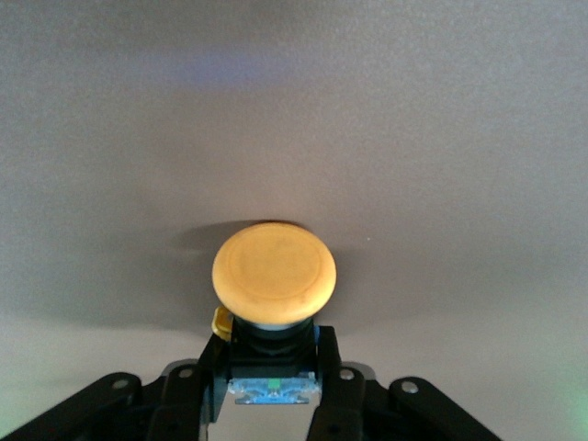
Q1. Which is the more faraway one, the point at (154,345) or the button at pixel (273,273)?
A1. It would be the point at (154,345).

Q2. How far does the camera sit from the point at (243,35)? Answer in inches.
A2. It's 3.4 in away.

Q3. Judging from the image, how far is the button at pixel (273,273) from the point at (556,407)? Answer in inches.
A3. About 9.9 in, straight-line.

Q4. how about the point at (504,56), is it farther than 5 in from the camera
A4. Nope

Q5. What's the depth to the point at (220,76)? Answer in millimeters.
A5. That's 92 mm.

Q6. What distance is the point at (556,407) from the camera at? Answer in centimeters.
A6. It's 24.2 cm away.

